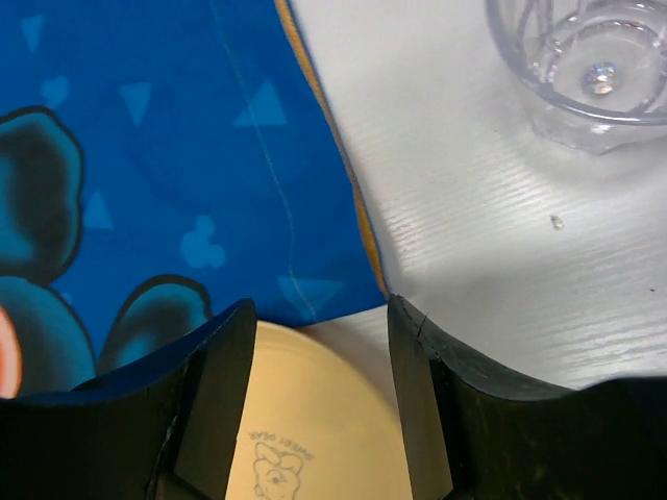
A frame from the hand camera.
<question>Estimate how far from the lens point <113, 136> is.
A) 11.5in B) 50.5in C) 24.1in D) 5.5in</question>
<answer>A</answer>
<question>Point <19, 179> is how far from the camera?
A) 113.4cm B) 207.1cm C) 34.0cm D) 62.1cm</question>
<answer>C</answer>
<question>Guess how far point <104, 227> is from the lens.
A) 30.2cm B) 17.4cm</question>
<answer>A</answer>
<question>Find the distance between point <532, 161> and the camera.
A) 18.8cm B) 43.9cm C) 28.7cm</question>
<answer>A</answer>
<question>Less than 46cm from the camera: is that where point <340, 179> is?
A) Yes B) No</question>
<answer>A</answer>
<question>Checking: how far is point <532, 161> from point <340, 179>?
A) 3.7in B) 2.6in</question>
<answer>A</answer>
